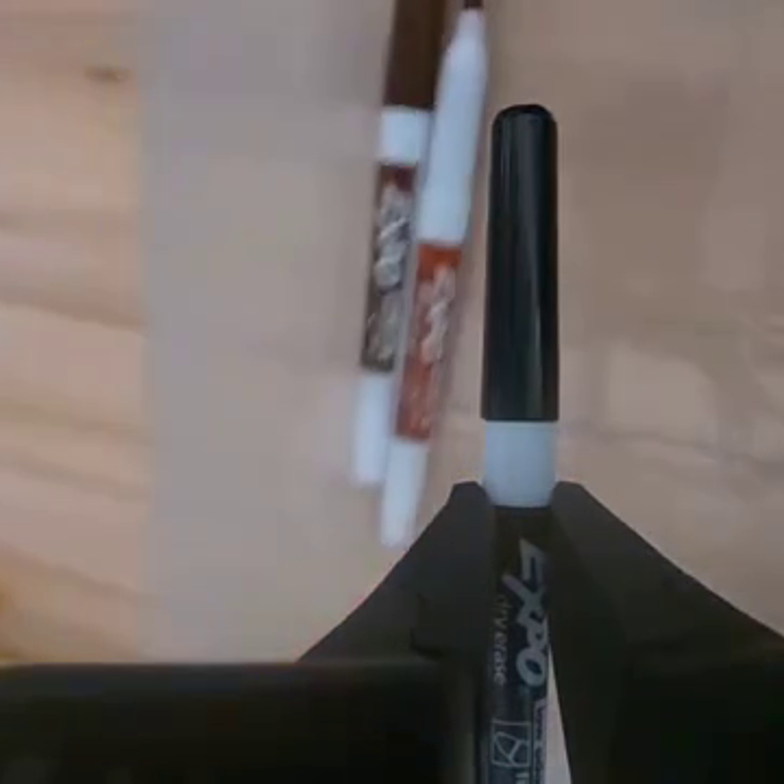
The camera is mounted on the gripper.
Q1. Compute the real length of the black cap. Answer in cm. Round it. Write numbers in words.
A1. Five centimetres

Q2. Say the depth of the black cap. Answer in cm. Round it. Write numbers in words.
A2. Ten centimetres

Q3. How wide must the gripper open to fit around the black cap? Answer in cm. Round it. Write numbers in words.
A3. One centimetre

